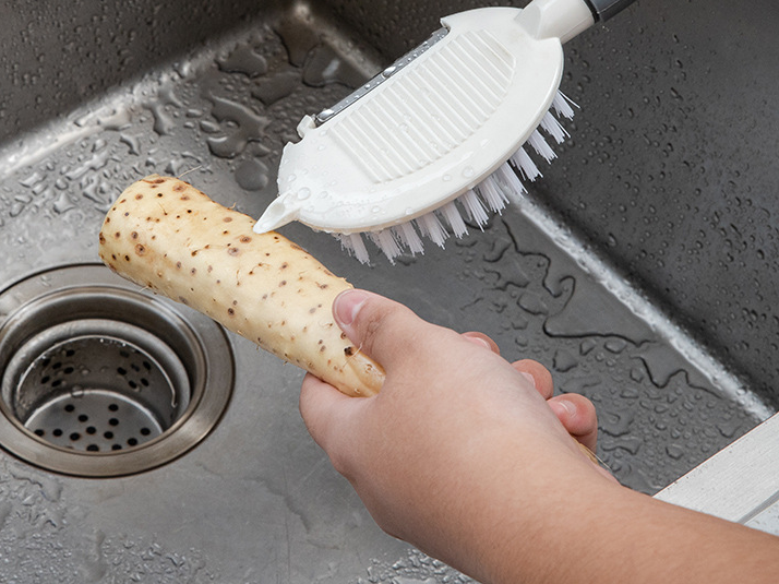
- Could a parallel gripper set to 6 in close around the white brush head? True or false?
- true
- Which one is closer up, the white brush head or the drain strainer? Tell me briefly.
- Looks like the white brush head.
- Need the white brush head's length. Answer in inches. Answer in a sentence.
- I'd guess 4.7 in.
